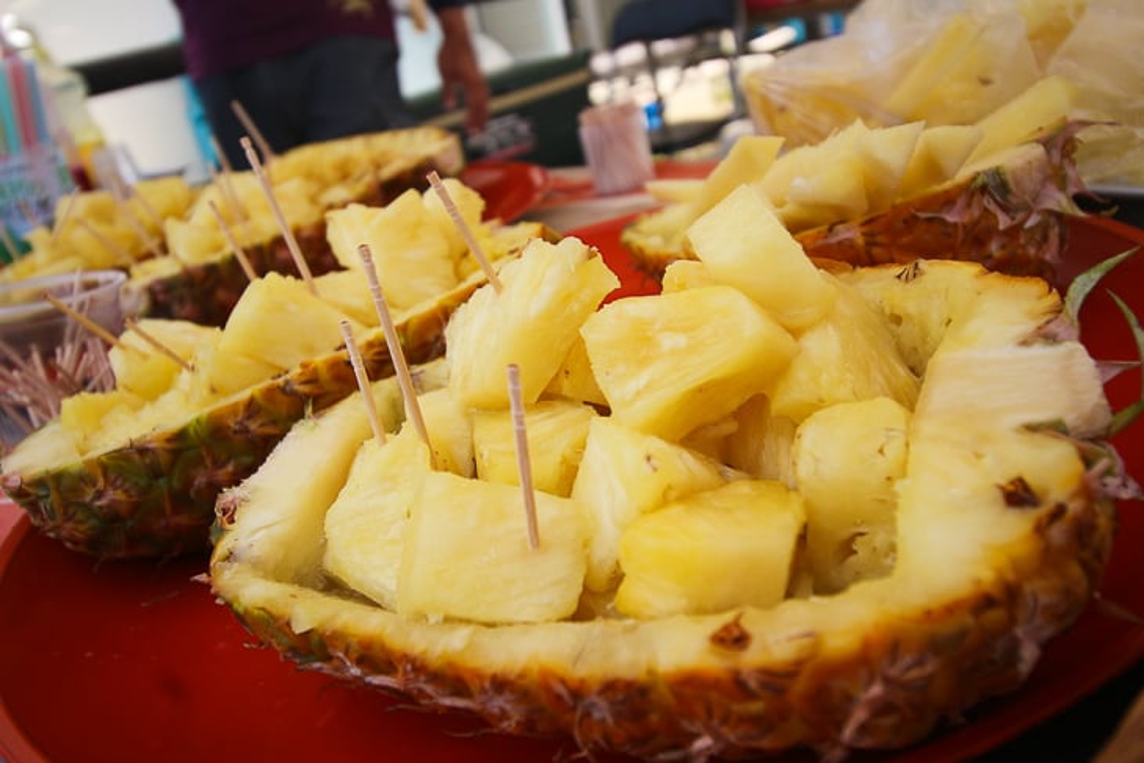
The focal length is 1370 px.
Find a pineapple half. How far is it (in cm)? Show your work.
Pixel: (919, 218)
Edges: (621, 234), (1082, 190)
Apparent size = √((1082 − 621)² + (234 − 190)²) = 463 px
Real size ≈ 13.5 cm
Depth = focal length × real size / apparent size = 1370 × 13.5 / 463 = 39.9 cm
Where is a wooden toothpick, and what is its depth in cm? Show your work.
Pixel: (394, 347)
Edges: (361, 245), (430, 458)
Apparent size = √((430 − 361)² + (458 − 245)²) = 224 px
Real size ≈ 5.0 cm
Depth = focal length × real size / apparent size = 1370 × 5.0 / 224 = 30.6 cm
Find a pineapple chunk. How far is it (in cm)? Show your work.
Pixel: (684, 357)
Edges: (594, 368), (795, 343)
Apparent size = √((795 − 594)² + (368 − 343)²) = 203 px
Real size ≈ 4.4 cm
Depth = focal length × real size / apparent size = 1370 × 4.4 / 203 = 29.7 cm
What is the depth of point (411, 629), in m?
0.282
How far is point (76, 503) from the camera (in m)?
0.395
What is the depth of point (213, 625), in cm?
37.0
